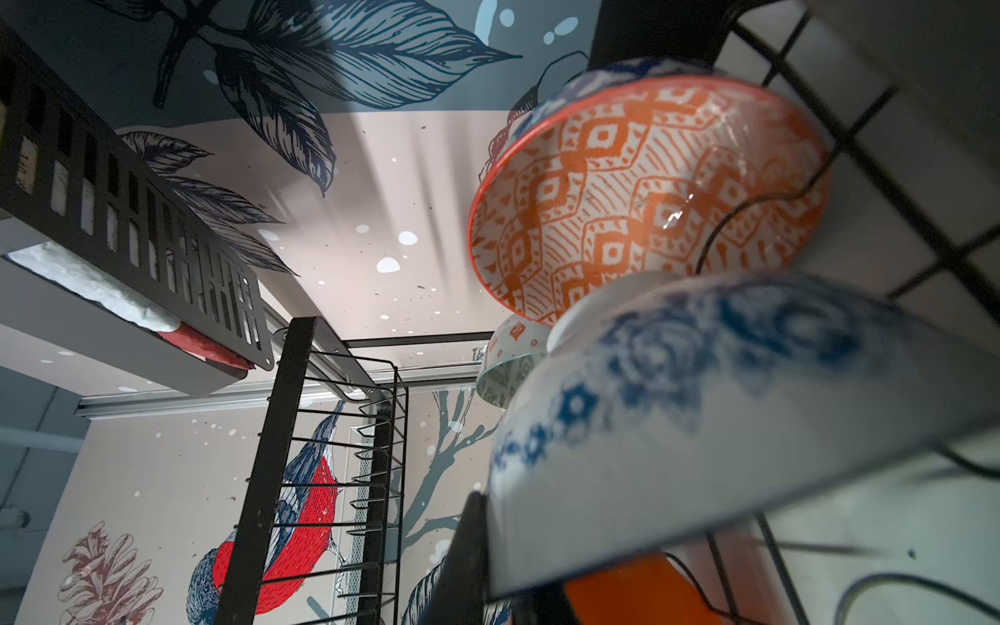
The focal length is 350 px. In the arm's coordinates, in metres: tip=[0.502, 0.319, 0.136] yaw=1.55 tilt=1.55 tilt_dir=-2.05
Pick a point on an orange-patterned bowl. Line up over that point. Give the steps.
Orange-patterned bowl: at (630, 163)
Going straight down, the gripper lands at: (912, 498)
Gap right in the picture ~ -0.058 m
Gap up in the picture ~ 0.109 m
Picture right, in the arm's axes = (cos(yaw), sin(yaw)) = (cos(1.55), sin(1.55)) = (0.021, 1.000)
Picture up, in the arm's axes = (-sin(yaw), cos(yaw)) = (-1.000, 0.021)
Move = gap right * picture right + gap up * picture up = -0.058 * (0.021, 1.000) + 0.109 * (-1.000, 0.021) = (-0.110, -0.056) m
Goal = tip + move = (0.502, 0.319) + (-0.110, -0.056) = (0.392, 0.263) m
Length of the move = sqrt((-0.110)**2 + (-0.056)**2) = 0.123 m
Lined up already (within 0.02 m)? 0.123 >= 0.02, so no
